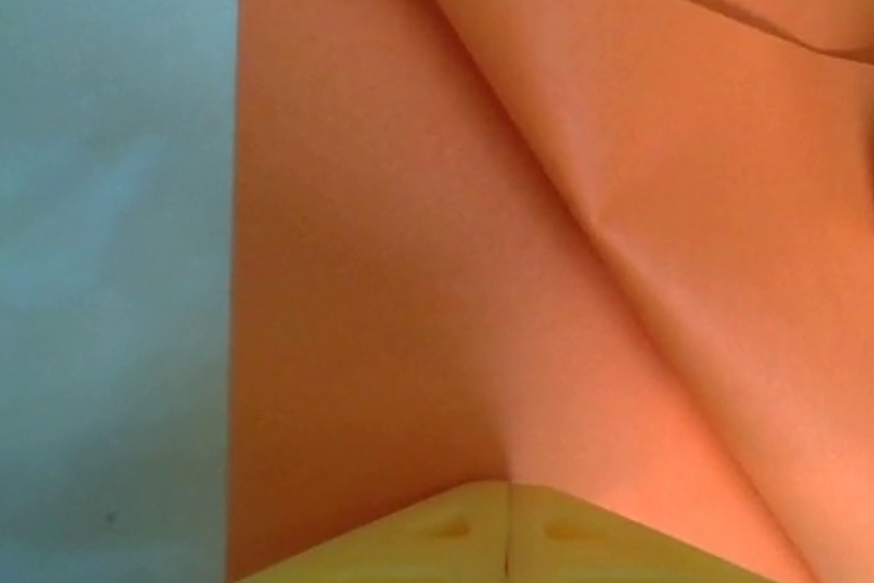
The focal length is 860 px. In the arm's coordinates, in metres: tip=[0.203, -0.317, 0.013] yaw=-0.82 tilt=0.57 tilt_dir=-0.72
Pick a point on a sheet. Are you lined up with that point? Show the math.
Sheet: pixel (408, 252)
Going straight down, the gripper lands at: (503, 519)
Error right in the picture: about -0.010 m
Error up in the picture: about 0.035 m
Picture right, in the arm's axes = (cos(yaw), sin(yaw)) = (cos(-0.82), sin(-0.82)) = (0.682, -0.731)
Picture up, in the arm's axes = (-sin(yaw), cos(yaw)) = (0.731, 0.682)
Move = error right * picture right + error up * picture up = -0.010 * (0.682, -0.731) + 0.035 * (0.731, 0.682) = (0.019, 0.031) m
New position = tip + move = (0.203, -0.317) + (0.019, 0.031) = (0.222, -0.286) m
Distance to move = sqrt(0.019^2 + 0.031^2) = 0.036 m
Lined up (within 0.02 m)? 0.036 >= 0.02, so no
